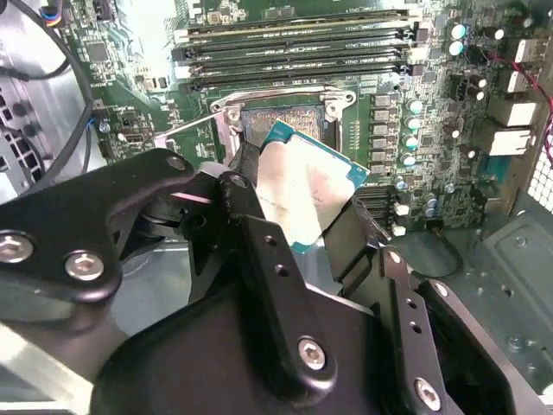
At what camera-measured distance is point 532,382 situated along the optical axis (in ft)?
0.562

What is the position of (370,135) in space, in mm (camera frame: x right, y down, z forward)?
(70, -52, 253)

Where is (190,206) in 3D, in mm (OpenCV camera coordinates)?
(-25, 0, 103)

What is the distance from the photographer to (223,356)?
6.2cm

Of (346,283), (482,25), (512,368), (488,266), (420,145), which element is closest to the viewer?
(512,368)

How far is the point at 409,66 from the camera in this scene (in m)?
0.214

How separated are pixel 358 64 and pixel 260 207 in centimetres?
16.7

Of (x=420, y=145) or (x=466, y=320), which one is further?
(x=420, y=145)

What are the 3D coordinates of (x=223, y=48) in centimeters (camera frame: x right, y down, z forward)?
(-3.4, -10.3, 22.3)

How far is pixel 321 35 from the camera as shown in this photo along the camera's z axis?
218 millimetres

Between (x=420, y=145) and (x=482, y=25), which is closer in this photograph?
(x=482, y=25)

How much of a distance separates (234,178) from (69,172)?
0.245 m

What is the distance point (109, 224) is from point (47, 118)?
0.841 ft

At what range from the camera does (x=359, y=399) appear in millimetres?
67

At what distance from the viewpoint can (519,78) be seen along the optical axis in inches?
8.44

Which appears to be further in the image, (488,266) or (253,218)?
(488,266)

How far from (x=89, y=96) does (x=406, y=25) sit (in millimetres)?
213

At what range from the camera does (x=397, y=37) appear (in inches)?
8.45

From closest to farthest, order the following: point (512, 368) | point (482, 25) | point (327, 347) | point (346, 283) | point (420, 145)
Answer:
point (327, 347) < point (512, 368) < point (346, 283) < point (482, 25) < point (420, 145)

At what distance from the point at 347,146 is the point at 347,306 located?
0.611 ft

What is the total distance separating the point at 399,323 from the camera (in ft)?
0.272

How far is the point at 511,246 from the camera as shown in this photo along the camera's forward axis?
22.2 centimetres
